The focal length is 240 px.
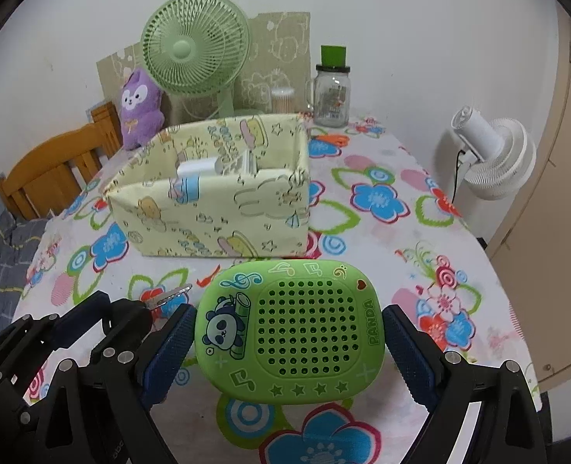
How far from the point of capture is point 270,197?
0.183 metres

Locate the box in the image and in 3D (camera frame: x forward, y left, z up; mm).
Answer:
(214, 216), at (196, 60, 13)

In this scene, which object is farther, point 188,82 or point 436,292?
point 188,82

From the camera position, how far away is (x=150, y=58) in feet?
0.996

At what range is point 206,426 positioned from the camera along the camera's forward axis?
13.0 cm

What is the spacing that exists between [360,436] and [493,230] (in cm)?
145.7

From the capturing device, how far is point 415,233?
10.12 inches

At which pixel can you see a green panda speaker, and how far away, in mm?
(292, 329), 104 mm

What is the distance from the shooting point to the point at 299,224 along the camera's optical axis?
20.4 centimetres

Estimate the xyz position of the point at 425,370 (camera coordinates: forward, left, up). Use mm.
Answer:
(62, -48, -47)

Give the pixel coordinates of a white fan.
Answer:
(490,152)

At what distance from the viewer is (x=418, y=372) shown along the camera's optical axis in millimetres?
67

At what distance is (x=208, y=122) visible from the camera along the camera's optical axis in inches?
11.11

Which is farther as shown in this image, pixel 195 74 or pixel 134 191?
pixel 195 74

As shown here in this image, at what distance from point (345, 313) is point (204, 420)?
0.142 m

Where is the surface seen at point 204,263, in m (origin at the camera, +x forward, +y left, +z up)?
(0.243, 0.086, -0.033)

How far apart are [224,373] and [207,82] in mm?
442

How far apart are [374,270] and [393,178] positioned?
0.616ft

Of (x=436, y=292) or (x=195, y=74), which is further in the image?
(x=195, y=74)

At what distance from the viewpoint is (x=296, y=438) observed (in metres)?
0.124
